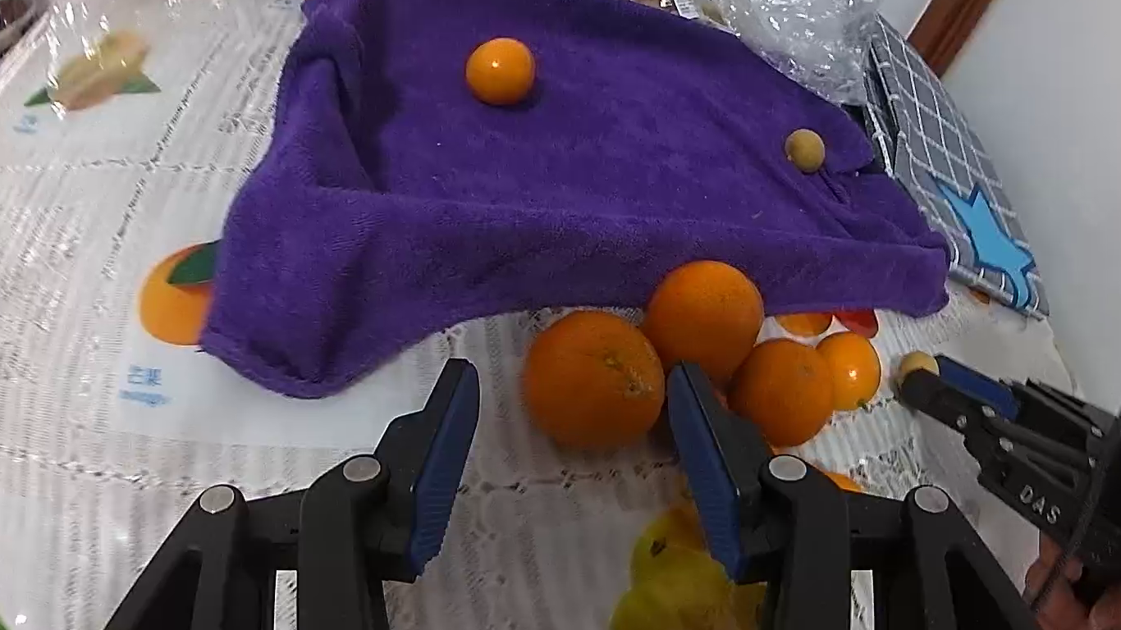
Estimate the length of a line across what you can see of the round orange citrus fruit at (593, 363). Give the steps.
True size ~ 3.9 cm
Edge pixels: (593, 311), (593, 448)
Apparent size = 448 - 311 = 137 px
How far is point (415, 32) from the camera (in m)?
0.251
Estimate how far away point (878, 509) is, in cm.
6.6
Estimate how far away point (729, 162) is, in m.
0.275
